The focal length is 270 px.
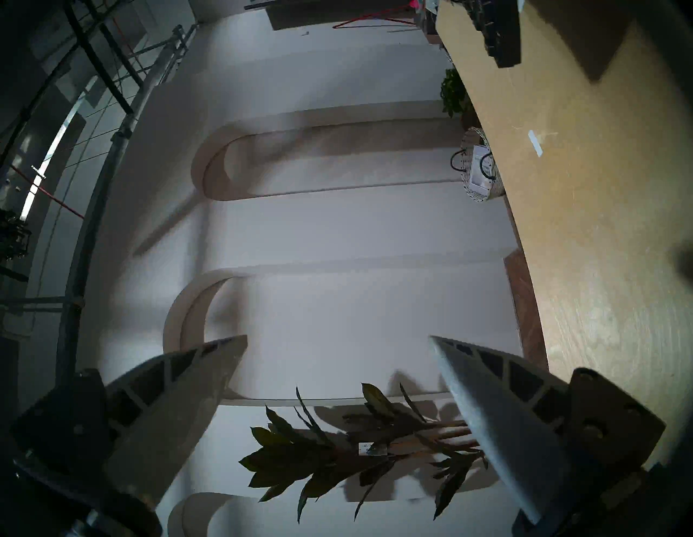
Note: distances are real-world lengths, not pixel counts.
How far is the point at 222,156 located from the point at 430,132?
1.764 m

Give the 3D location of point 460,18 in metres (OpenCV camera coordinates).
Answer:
(0.252, -0.524, 0.447)

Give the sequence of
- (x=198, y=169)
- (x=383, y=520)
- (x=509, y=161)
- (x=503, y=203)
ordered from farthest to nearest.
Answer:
(x=198, y=169)
(x=503, y=203)
(x=383, y=520)
(x=509, y=161)

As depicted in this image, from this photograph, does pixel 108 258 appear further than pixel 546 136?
Yes

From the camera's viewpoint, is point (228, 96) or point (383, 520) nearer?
point (383, 520)

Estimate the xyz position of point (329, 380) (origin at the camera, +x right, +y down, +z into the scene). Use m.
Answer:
(-0.073, 0.679, 1.544)

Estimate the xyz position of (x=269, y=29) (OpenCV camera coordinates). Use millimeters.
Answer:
(-888, -2937, 2787)

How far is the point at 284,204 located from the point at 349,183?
547 millimetres

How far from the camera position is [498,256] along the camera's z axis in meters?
1.650

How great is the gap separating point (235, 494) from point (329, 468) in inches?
24.85

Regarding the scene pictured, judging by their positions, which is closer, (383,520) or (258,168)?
(383,520)

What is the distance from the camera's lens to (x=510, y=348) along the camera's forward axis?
152.1 centimetres

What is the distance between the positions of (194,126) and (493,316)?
2715mm

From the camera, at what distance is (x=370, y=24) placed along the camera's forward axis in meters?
2.667

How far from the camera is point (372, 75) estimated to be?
6.871ft

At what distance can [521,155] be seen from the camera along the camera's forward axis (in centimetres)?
36.2

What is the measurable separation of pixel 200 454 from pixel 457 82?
2.833 meters

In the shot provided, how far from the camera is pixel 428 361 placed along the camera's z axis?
60.54 inches

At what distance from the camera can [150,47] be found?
272.3 centimetres

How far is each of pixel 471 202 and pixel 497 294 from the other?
2.053 ft

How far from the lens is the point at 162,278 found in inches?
63.61

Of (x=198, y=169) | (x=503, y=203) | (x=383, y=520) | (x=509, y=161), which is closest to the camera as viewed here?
(x=509, y=161)

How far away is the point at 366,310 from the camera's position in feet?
5.457
